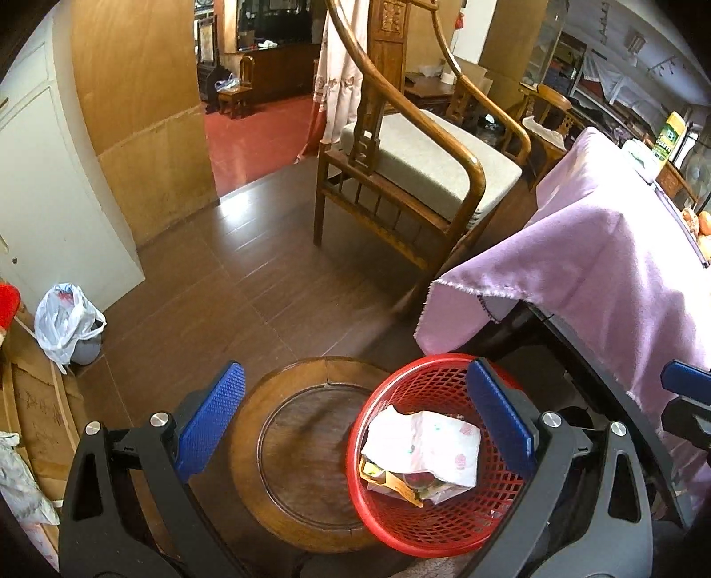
Input: How far does the camera sit from the round wooden stool at pixel (x=302, y=445)? Measure in millimeters. Leave out the unit.
Output: 334
Input: Estimate the distance between the camera and the spot at pixel (x=185, y=126). Measure in millimeters. Leave out the unit.
Output: 889
Input: Where in the image do you see the yellow packet, and how far from the camera (in millimeters)?
Output: (x=400, y=487), 238 mm
Input: How much distance separates the camera from the wooden armchair at pixel (x=422, y=178)? Measure in millimeters. Leave out the unit.
Output: 596
Input: Give me the range from the camera to the spot at pixel (x=341, y=358). Measure in millimeters. Leave out the unit.
Output: 424
